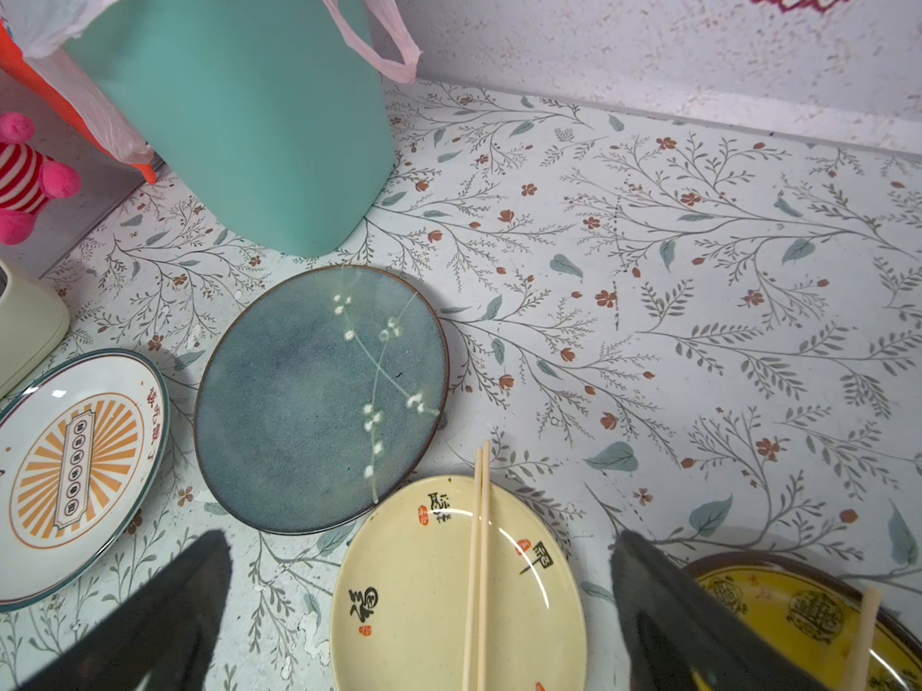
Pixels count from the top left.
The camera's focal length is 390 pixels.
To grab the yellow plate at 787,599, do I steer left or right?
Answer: right
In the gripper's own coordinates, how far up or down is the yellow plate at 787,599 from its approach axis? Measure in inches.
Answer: down by 5.2 inches
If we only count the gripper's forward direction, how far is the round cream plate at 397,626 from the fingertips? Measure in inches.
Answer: about 3.3 inches
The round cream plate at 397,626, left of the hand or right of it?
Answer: left
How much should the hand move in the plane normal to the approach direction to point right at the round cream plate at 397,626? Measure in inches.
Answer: left by 0.7 inches, down by 7.1 inches
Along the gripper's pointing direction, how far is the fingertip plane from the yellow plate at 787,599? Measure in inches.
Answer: about 2.8 inches
